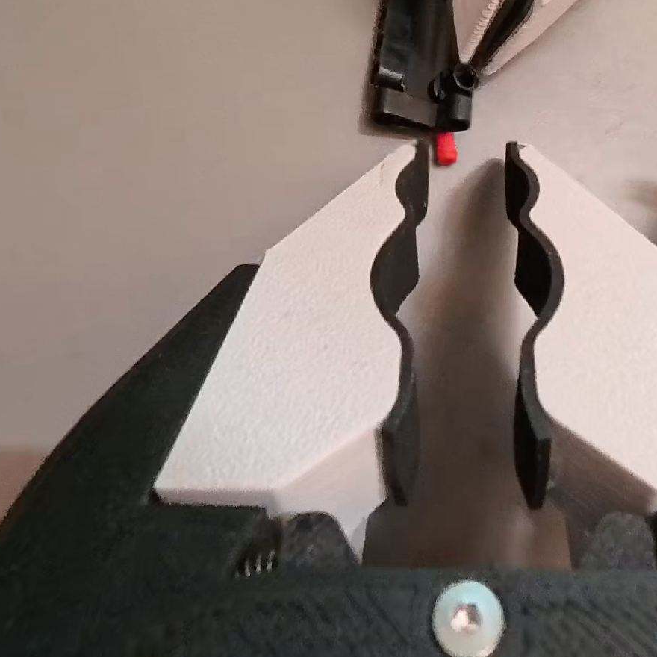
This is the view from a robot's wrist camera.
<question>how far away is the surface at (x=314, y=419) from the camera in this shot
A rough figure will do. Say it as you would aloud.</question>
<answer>Eight centimetres</answer>
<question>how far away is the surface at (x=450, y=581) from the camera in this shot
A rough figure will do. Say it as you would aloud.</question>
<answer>Six centimetres</answer>
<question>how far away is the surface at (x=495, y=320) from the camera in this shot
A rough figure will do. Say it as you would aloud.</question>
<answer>Fifteen centimetres</answer>
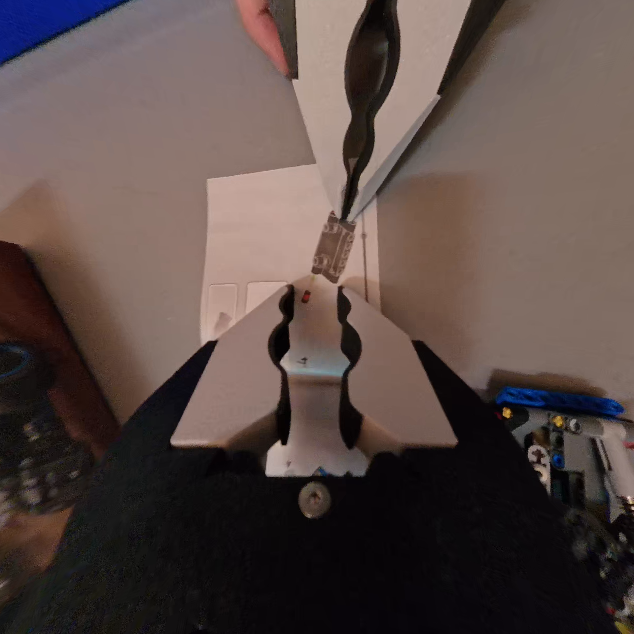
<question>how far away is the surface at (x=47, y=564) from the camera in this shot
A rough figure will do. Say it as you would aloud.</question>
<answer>Twelve centimetres</answer>
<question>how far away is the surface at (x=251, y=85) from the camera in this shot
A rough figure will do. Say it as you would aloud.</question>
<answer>Sixteen centimetres</answer>
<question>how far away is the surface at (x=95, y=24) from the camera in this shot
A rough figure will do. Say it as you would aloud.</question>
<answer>Eighteen centimetres</answer>
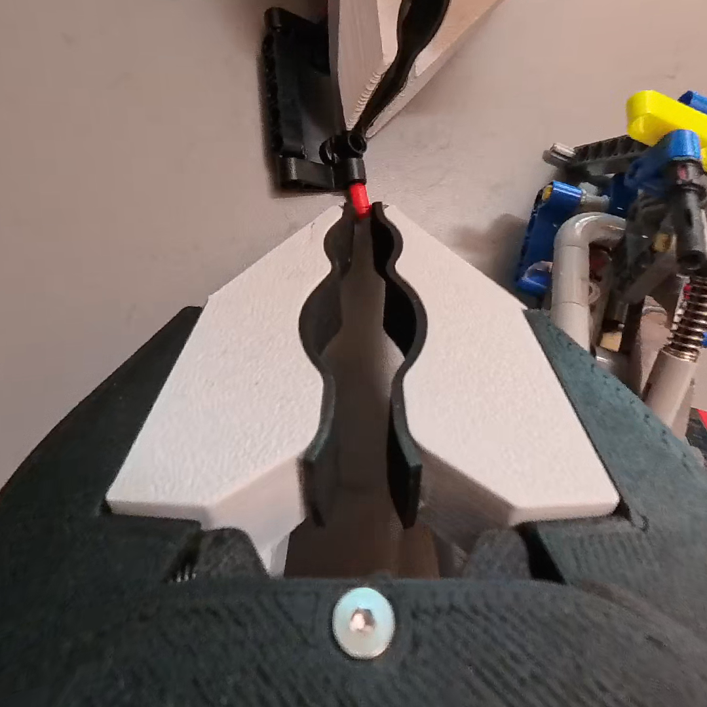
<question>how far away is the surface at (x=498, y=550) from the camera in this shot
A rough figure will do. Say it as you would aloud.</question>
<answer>Six centimetres</answer>
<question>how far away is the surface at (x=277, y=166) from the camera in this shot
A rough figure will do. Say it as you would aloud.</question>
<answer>Fifteen centimetres</answer>
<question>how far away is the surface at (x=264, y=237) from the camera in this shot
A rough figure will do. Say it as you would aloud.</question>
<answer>Fifteen centimetres</answer>
